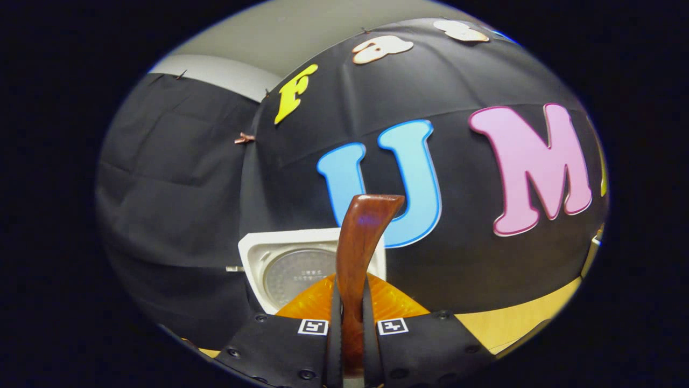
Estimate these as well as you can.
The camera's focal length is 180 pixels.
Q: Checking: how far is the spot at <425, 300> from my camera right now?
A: The camera is 14.0 in from the spot at <425, 300>.
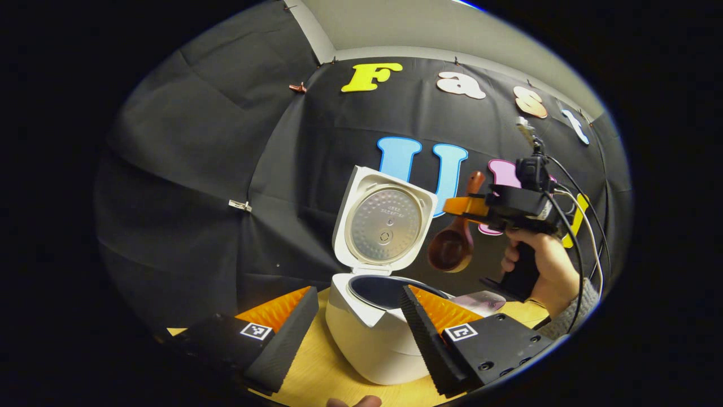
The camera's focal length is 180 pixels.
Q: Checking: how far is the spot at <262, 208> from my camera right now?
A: The camera is 23.8 in from the spot at <262, 208>.
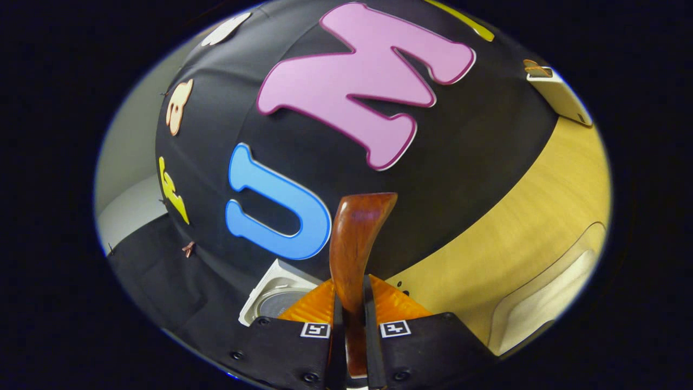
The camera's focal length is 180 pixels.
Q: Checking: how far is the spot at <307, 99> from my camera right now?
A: The camera is 9.9 in from the spot at <307, 99>.
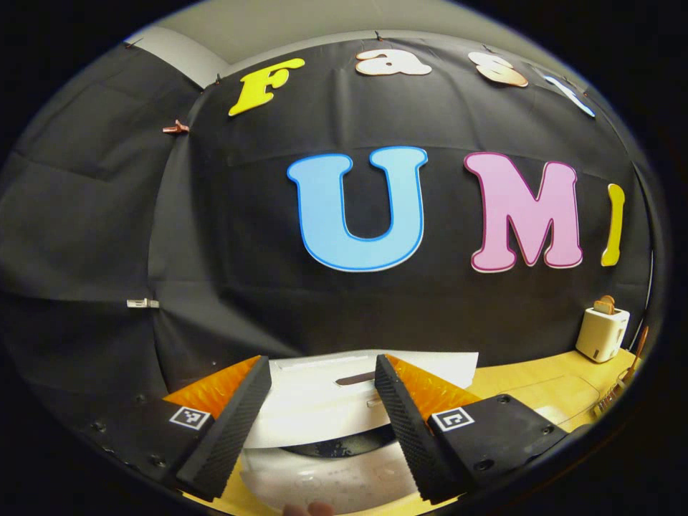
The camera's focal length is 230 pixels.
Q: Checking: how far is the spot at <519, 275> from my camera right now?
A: The camera is 12.0 in from the spot at <519, 275>.
